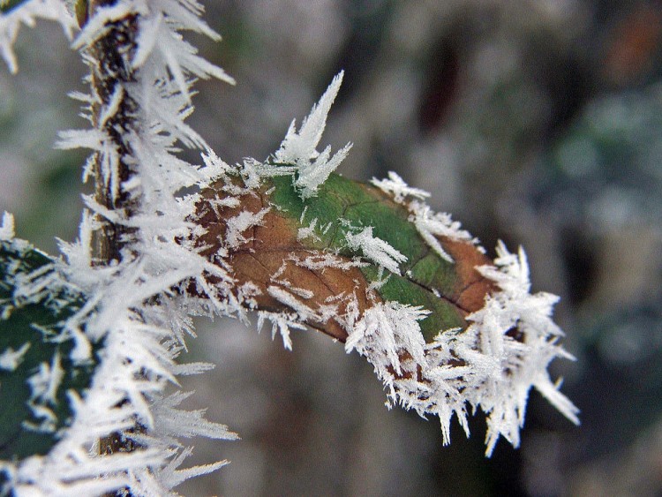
In the real world, how wide is the green leaf near [332, 237]? Answer in centimetres. Answer in JSON.

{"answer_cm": 1.8}

For this image, determine the depth of the green leaf near [332, 237]. Answer in centimetres. Answer in JSON.

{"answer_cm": 9.6}

